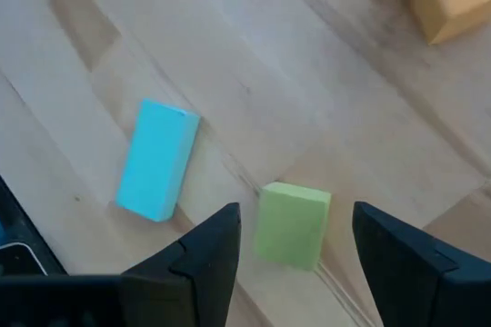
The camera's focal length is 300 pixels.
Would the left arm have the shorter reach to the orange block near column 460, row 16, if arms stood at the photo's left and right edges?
no
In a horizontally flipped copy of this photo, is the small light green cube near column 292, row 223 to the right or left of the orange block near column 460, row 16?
right
